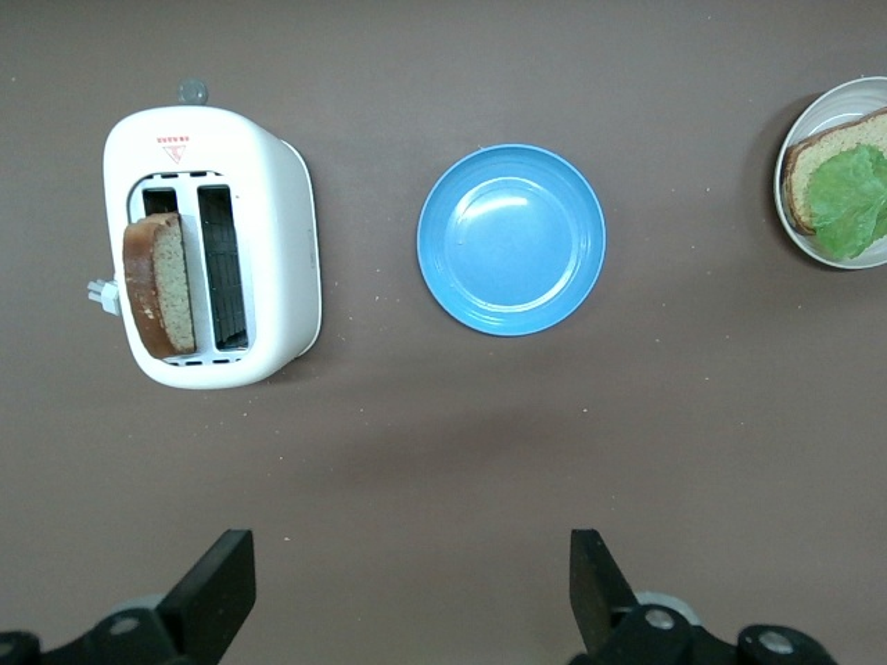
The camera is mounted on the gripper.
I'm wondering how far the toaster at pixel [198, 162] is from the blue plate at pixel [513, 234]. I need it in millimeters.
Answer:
313 mm.
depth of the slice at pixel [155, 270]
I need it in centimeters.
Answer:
36.7 cm.
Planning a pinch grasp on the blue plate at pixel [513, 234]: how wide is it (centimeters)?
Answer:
19.8 cm.
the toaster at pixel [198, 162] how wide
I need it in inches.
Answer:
7.0 in.
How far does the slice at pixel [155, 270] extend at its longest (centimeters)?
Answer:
10.0 cm.
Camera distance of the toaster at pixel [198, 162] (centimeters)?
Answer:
40.5 cm.
